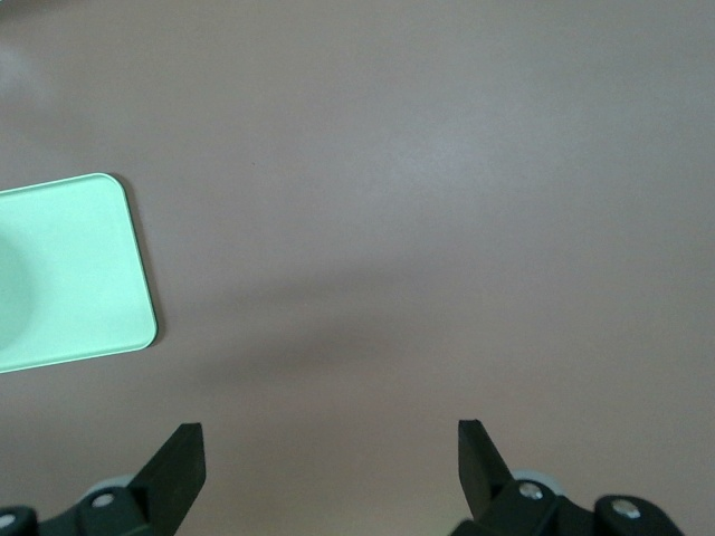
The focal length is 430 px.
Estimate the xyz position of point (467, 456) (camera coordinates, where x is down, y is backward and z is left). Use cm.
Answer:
(5.8, -13.5, -3.4)

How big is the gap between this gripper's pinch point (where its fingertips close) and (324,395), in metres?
0.509

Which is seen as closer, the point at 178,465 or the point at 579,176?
the point at 178,465

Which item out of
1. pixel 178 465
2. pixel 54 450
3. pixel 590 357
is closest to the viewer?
pixel 178 465

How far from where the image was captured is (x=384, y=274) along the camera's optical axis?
2.053ft

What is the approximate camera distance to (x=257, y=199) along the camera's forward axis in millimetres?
620

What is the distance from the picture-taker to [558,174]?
59.7 centimetres

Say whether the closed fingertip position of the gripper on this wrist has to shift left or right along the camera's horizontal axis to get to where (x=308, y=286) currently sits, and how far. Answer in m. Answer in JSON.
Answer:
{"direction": "left", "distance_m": 0.064}

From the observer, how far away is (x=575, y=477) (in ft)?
2.142

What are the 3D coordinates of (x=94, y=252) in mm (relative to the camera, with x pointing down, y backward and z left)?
(-25, -636, 394)

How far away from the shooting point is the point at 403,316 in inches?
24.90

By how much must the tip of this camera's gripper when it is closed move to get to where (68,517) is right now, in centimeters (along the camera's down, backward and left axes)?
(-0.1, 6.2, 5.8)

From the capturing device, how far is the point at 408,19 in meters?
0.579

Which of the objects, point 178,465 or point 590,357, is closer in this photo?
point 178,465

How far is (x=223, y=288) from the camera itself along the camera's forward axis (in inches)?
25.15

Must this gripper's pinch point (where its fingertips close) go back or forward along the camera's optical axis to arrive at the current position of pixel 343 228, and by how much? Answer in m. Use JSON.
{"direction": "forward", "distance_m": 0.456}

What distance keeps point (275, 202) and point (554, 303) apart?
0.427m

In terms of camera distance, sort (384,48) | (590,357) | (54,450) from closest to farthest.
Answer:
(384,48)
(590,357)
(54,450)

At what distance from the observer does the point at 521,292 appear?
621 millimetres

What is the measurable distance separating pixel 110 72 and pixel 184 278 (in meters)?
0.309

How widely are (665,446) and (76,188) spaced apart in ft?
3.120

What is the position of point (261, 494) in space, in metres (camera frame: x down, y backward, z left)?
(0.355, -0.680, 0.155)

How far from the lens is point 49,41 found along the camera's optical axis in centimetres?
60.3

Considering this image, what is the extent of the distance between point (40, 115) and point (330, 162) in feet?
1.391

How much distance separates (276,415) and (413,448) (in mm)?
216

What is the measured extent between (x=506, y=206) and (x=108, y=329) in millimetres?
616
